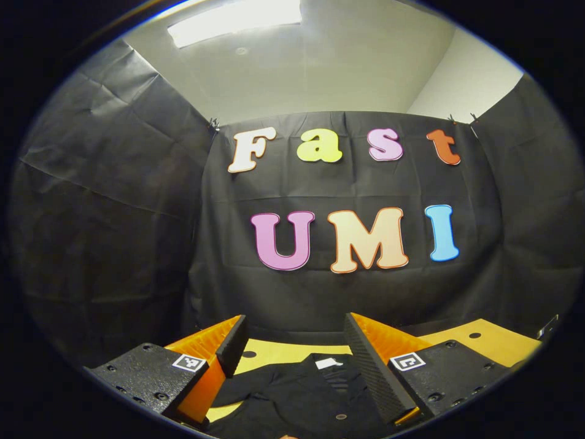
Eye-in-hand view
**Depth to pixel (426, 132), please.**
74.9 cm

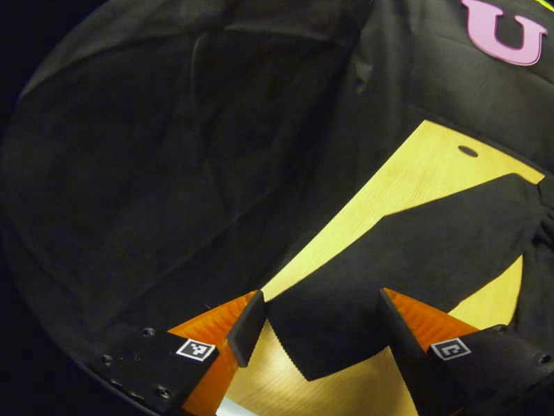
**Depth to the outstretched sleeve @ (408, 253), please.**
17.2 cm

